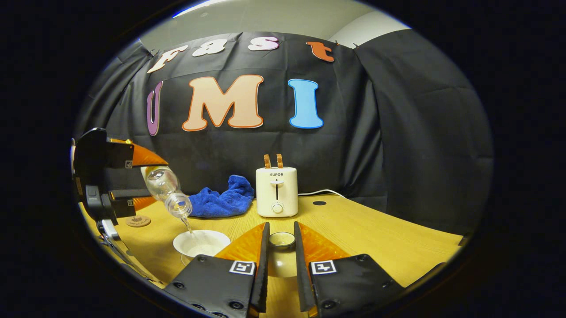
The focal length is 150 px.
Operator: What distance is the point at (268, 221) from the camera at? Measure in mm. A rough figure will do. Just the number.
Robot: 388
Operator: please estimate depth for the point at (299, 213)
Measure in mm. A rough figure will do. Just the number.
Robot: 456
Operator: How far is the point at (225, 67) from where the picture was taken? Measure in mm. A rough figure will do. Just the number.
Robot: 562
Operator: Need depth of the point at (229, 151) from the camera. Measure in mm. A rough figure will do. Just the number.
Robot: 608
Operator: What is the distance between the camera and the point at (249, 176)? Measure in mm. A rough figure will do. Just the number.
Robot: 649
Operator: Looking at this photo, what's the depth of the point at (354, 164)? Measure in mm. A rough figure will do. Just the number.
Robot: 666
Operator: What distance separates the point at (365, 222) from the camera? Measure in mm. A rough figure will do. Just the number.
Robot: 317
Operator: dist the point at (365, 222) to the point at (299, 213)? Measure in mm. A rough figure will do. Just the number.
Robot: 224
